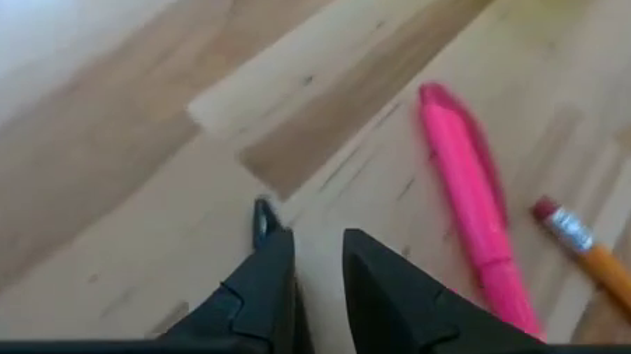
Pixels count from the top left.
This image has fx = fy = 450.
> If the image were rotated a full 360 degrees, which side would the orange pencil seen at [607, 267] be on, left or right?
right
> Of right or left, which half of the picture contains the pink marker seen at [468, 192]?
right
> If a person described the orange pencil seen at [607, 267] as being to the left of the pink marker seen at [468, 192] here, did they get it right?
no
